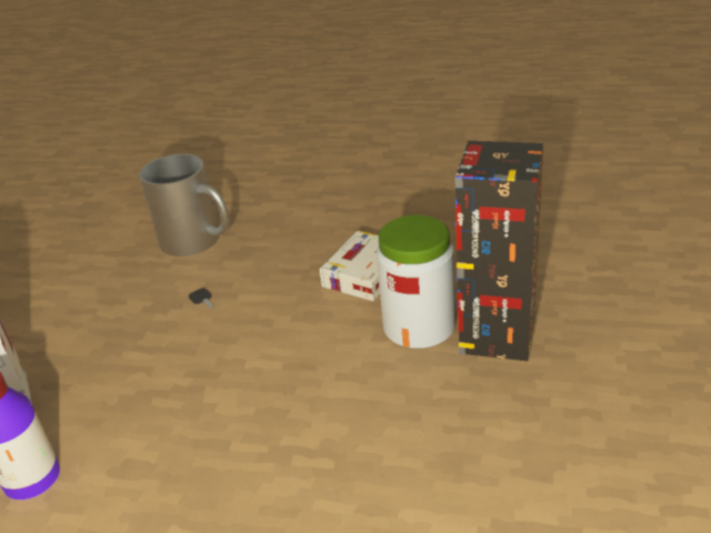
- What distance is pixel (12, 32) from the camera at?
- About 72.7 inches.
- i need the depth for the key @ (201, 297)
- Roughly 35.6 inches from the viewpoint.
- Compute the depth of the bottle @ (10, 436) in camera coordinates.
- 25.5 inches from the camera.
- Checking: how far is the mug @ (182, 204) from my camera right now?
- Close to 37.2 inches.
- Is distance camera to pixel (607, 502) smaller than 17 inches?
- Nope.
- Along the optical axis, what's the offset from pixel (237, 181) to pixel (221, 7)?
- About 28.5 inches further away.
